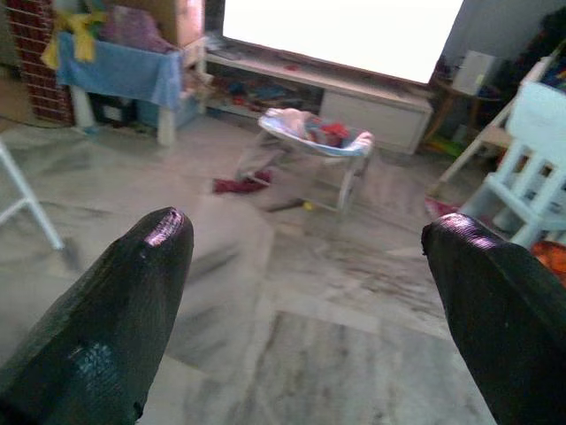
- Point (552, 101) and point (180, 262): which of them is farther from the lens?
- Point (552, 101)
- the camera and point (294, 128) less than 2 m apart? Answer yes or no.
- Yes
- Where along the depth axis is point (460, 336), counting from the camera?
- 0.08 m
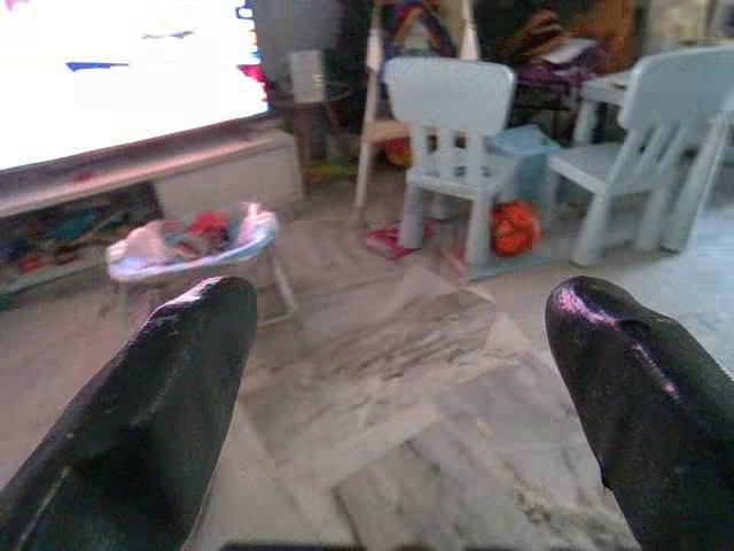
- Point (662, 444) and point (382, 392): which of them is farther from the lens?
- Point (382, 392)
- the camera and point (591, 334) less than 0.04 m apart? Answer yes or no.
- No
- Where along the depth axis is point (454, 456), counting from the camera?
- 0.99 m
